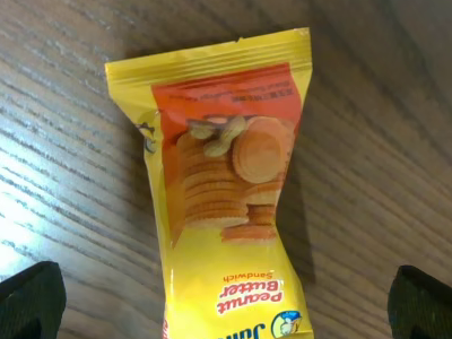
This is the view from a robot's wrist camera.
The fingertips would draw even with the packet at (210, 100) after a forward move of 0.04 m.
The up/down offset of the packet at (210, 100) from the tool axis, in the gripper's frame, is 0.04 m up.
